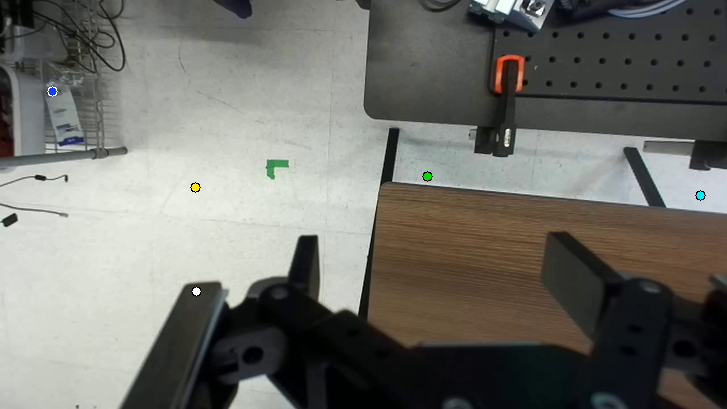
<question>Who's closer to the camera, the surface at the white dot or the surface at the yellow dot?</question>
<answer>surface at the white dot</answer>
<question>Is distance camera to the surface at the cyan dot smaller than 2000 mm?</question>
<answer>Yes</answer>
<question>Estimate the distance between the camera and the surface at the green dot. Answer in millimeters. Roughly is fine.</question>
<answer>1259</answer>
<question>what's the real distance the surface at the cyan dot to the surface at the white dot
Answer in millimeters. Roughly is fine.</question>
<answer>1430</answer>
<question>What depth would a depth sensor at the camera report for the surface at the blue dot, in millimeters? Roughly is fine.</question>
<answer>1243</answer>
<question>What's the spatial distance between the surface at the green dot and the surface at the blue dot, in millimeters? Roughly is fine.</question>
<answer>1148</answer>
